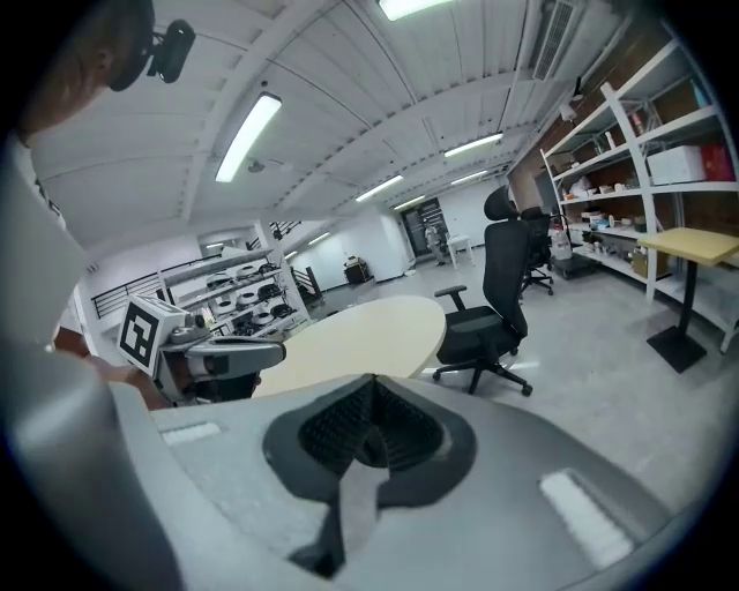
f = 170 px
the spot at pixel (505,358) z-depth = 106 cm
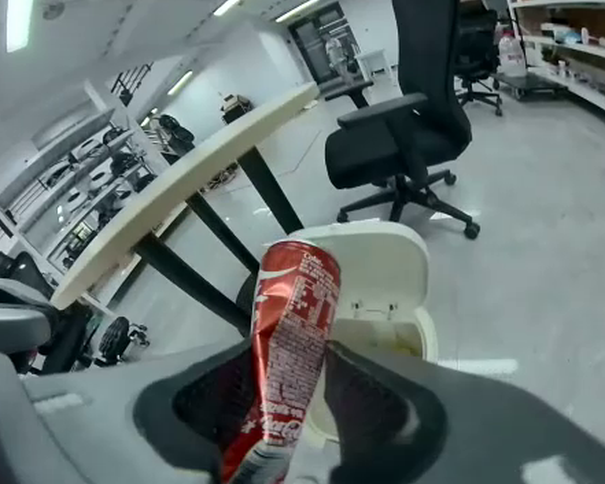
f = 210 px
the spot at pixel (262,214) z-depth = 170 cm
